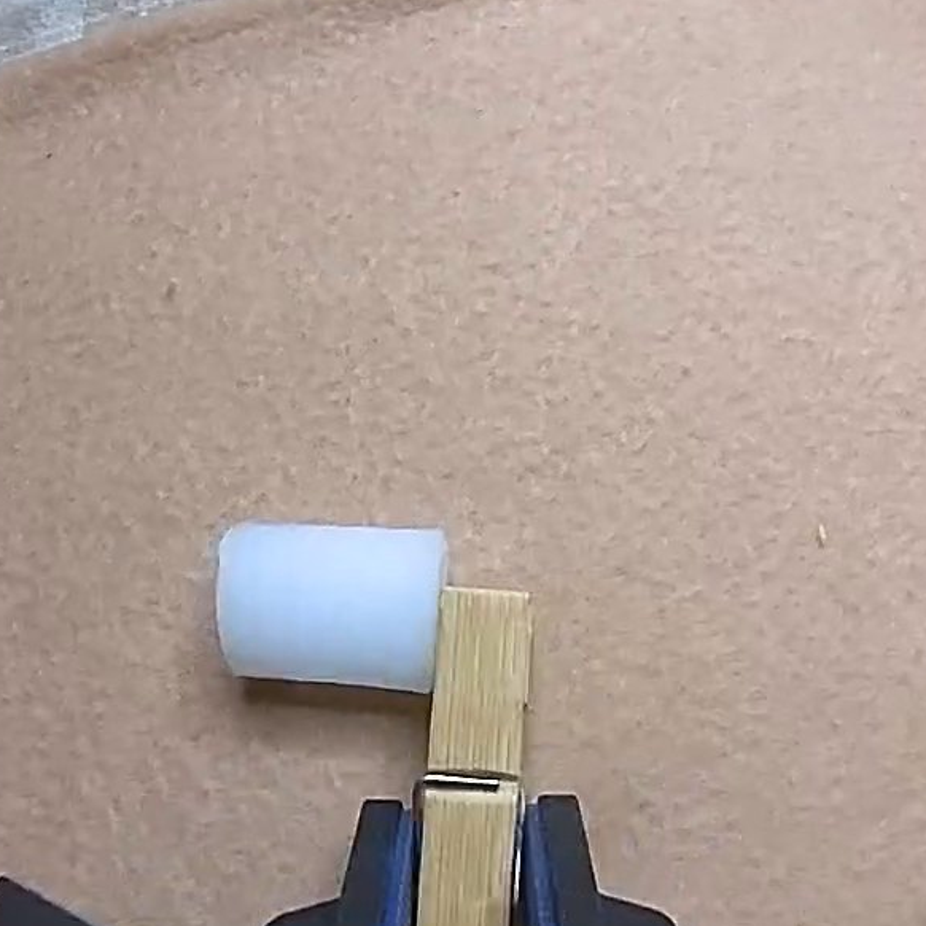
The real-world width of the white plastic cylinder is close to twenty millimetres.
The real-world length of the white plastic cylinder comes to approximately twenty-eight millimetres.
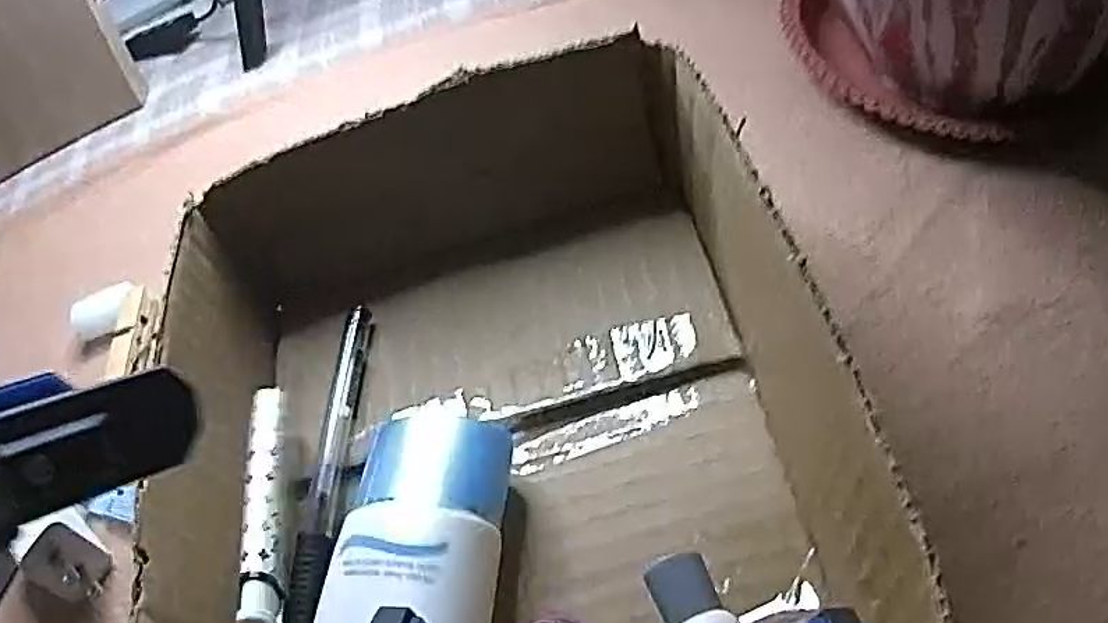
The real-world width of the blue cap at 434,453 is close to forty millimetres.
